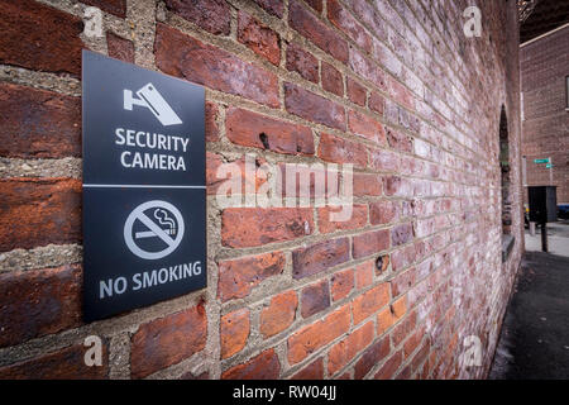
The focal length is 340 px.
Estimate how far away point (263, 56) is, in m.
0.46
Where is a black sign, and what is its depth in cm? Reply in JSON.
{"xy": [140, 187], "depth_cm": 33.5}
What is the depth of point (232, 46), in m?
0.42
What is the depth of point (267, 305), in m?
0.46
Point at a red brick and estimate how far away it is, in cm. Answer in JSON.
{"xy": [213, 67], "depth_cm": 40.2}
